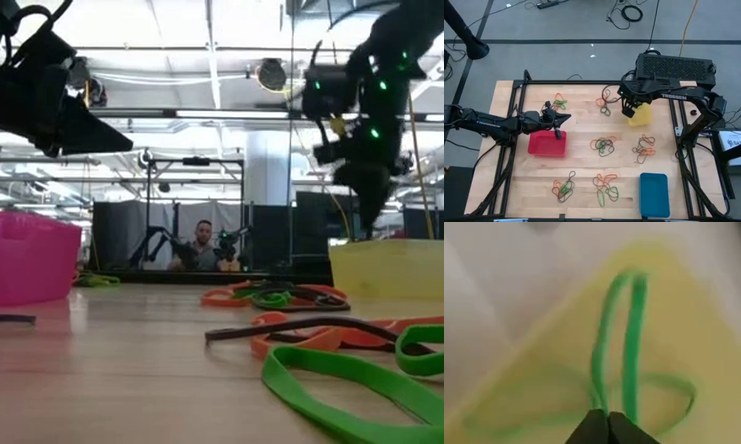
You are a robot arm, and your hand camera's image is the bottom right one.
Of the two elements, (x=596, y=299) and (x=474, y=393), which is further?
(x=596, y=299)

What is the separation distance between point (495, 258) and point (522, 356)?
0.053 metres

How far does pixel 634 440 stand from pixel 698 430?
16.1 cm

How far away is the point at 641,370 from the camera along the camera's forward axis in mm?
212

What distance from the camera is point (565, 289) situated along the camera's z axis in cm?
19.6

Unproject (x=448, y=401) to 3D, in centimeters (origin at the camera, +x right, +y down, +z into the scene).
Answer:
(-7.5, 3.6, 17.5)

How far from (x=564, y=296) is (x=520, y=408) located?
2.63 inches

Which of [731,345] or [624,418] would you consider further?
[731,345]

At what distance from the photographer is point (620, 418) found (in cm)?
10.0

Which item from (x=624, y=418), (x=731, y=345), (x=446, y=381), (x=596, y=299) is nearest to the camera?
(x=624, y=418)

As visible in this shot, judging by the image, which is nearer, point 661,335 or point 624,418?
point 624,418

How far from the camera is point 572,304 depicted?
19.8cm

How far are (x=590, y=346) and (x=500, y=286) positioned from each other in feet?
0.197

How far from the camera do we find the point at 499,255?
18.4 centimetres

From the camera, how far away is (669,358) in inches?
8.59

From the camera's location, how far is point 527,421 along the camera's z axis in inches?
7.45

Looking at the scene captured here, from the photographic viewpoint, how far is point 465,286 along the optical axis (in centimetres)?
17.9

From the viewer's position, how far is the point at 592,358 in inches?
7.93

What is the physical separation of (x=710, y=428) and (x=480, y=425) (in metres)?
0.148

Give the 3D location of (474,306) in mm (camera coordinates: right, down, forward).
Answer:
(-62, -14, 180)

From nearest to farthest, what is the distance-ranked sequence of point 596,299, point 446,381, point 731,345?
point 446,381
point 596,299
point 731,345

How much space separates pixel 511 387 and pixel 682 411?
0.362ft

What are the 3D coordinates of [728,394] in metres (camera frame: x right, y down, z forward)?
(0.091, 0.042, 0.234)
